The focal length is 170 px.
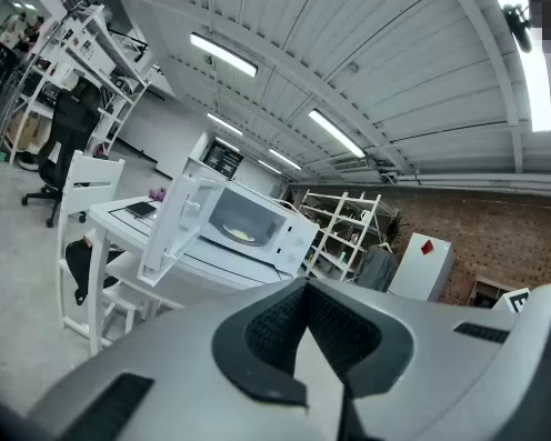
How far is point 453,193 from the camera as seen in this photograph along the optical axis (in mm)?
1740

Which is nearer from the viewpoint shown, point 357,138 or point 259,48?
point 259,48

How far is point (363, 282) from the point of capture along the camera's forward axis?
228.0 centimetres

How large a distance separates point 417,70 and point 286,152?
153.82 inches

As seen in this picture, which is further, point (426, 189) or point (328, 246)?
point (328, 246)

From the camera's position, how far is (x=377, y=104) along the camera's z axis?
1.673m

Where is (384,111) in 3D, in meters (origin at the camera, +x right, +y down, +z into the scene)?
(1.481, -1.493, 1.700)

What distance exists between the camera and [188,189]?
10.27 inches

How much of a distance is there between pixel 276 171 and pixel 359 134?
107.50 inches

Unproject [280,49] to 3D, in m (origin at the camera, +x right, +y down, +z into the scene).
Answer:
(-0.027, -2.229, 1.548)

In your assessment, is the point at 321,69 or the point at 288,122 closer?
the point at 321,69

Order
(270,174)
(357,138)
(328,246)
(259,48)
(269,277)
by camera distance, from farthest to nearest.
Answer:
(270,174), (328,246), (357,138), (259,48), (269,277)

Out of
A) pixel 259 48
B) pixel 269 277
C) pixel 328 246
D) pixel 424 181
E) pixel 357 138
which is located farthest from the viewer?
pixel 328 246

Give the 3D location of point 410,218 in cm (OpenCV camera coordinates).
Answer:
(231.8, 2.3, 234.7)

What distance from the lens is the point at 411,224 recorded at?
2.294m

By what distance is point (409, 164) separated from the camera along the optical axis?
2.408 m

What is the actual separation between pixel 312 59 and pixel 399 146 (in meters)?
1.961

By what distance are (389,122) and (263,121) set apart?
292.5cm

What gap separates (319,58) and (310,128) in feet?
5.769

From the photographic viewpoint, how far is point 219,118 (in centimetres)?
402.1

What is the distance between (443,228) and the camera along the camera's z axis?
70.26 inches

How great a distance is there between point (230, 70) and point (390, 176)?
3.701 metres

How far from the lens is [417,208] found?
228.6cm
